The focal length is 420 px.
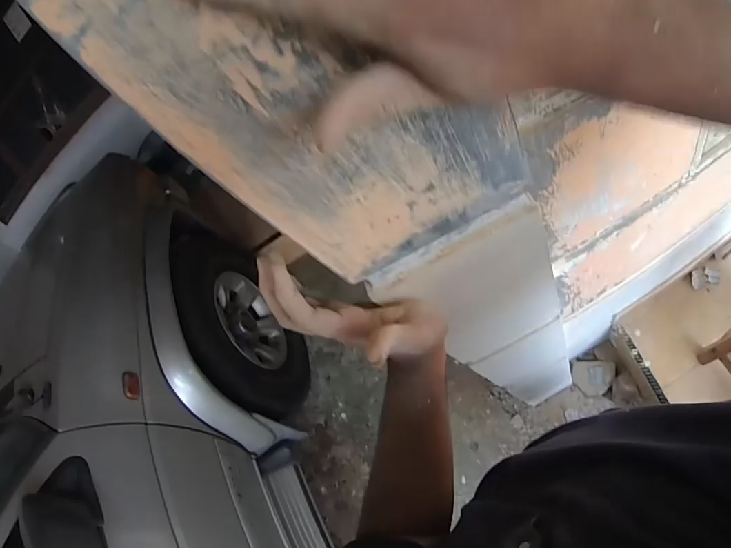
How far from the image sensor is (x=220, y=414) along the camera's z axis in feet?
3.710

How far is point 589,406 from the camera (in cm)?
128.5

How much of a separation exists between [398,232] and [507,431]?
1.353 metres

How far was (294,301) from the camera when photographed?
30.6cm

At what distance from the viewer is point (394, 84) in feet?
0.491

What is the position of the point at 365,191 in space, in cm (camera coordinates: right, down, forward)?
(-0.1, -4.9, 24.9)

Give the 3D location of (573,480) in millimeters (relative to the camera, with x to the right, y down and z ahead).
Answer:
(153, 166, 270)

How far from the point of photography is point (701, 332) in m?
0.978

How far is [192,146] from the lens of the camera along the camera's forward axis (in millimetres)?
188

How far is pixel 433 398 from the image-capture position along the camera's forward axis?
0.373 meters

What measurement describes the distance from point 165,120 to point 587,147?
1.316 feet

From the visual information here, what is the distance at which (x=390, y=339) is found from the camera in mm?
282

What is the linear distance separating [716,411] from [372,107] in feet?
0.926

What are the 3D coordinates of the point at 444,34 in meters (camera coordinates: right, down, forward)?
(0.024, -0.079, 0.122)

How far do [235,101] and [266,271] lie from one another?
0.506ft

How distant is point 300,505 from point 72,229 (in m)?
1.171

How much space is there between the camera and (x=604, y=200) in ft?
1.632

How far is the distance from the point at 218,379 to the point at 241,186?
1082mm
